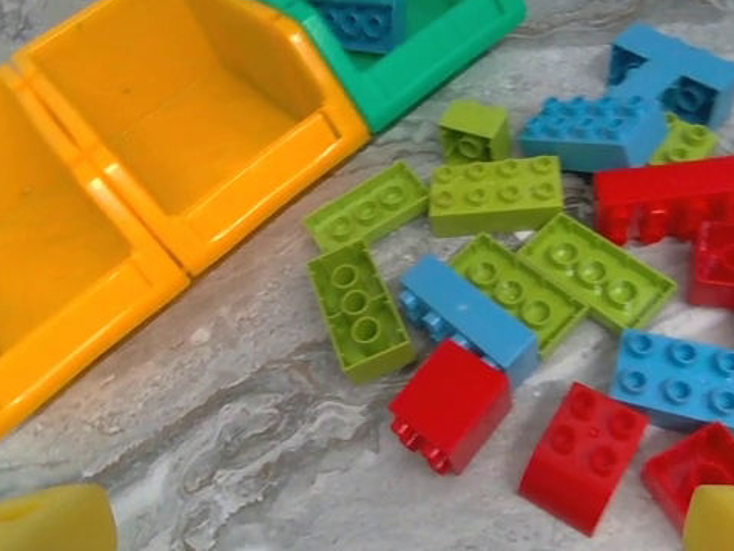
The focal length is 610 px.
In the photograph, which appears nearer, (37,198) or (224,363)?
(224,363)

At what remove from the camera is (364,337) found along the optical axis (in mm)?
279

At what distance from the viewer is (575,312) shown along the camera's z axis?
0.266 m

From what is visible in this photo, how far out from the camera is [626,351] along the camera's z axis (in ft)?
0.780

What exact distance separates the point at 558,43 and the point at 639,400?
9.35 inches

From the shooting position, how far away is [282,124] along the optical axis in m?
0.385

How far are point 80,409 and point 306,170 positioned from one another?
0.169m

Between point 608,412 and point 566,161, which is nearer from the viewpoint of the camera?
point 608,412

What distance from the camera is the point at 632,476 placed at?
0.753 feet

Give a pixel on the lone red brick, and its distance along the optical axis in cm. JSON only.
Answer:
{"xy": [451, 405], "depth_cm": 23.1}

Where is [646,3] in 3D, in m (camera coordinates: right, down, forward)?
(0.172, -0.167, 0.368)

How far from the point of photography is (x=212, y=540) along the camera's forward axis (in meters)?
0.259

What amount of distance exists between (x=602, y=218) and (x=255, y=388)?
181mm

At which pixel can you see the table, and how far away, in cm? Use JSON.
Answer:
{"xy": [273, 446], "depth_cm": 27.4}

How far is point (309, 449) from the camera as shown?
270mm

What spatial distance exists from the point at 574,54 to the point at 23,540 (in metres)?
0.370

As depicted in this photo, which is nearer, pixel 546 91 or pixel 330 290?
pixel 330 290

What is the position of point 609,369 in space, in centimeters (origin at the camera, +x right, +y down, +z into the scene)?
(10.4, 4.0, 25.4)

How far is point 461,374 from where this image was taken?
237 mm
